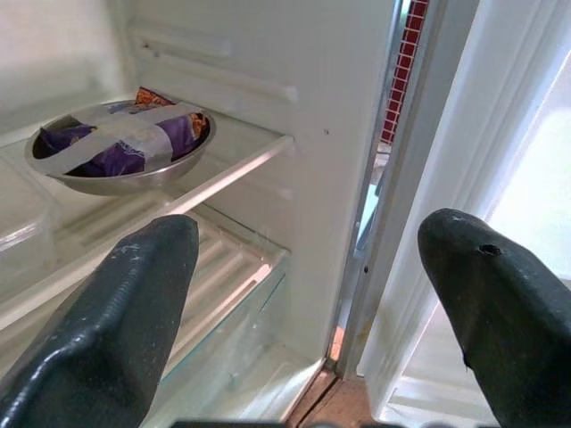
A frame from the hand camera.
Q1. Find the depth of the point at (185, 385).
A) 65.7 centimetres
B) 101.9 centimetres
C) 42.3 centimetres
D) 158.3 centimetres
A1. C

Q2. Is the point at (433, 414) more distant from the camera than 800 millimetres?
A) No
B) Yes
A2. A

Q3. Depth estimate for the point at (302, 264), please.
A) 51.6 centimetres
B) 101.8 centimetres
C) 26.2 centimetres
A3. A

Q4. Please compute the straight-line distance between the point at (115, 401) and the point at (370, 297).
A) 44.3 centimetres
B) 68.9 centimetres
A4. A

